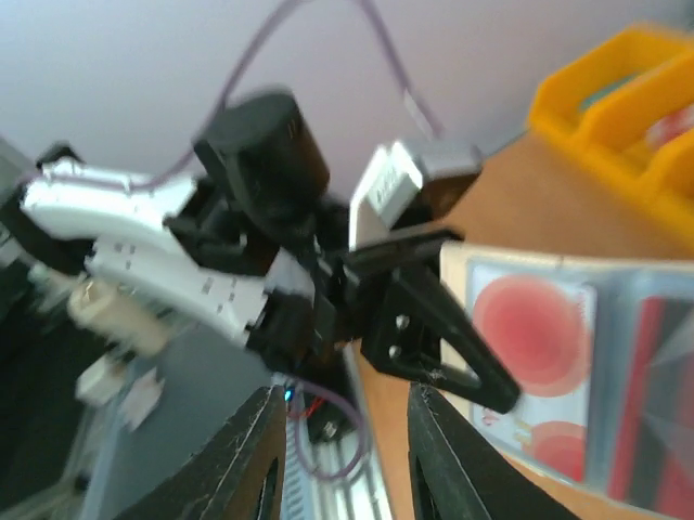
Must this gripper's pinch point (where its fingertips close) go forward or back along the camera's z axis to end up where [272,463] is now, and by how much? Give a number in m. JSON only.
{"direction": "back", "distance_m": 0.017}

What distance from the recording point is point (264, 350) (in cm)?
47.7

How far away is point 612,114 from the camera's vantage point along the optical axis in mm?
512

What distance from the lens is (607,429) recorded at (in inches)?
6.45

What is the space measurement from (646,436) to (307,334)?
1.217ft

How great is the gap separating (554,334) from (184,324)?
0.801 m

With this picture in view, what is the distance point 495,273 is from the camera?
0.605 feet

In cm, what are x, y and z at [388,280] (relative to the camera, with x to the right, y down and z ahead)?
(2.2, 1.2, 21.2)

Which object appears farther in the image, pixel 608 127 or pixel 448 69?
pixel 448 69

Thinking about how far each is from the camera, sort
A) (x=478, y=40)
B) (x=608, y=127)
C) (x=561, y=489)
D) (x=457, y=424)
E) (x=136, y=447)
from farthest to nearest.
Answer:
(x=136, y=447)
(x=478, y=40)
(x=608, y=127)
(x=561, y=489)
(x=457, y=424)

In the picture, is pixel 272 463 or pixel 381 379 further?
pixel 381 379

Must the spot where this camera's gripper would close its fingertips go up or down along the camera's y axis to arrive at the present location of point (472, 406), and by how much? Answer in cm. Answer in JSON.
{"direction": "down", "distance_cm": 4.1}

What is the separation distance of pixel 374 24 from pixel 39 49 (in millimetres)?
449

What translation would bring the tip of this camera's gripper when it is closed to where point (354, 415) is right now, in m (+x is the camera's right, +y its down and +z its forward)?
(0.011, 0.154, 0.409)

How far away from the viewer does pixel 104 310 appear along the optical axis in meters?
0.730

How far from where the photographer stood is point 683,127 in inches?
19.82

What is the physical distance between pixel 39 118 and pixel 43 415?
2.857 m

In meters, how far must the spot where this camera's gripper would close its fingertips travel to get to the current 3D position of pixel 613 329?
0.115

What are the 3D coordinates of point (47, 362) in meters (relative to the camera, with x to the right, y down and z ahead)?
(-2.255, 0.803, 3.205)

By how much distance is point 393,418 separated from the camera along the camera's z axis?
0.489 m

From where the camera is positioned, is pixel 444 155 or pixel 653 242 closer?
pixel 444 155

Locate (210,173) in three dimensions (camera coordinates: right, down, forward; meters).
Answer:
(-0.085, -0.053, 0.273)

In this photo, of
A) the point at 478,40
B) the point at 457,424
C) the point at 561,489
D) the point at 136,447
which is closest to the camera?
the point at 457,424

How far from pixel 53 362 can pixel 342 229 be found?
369.7 cm

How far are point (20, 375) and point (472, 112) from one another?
396.1 cm

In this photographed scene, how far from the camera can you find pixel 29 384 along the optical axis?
3.117 metres

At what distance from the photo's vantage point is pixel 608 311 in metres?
0.154
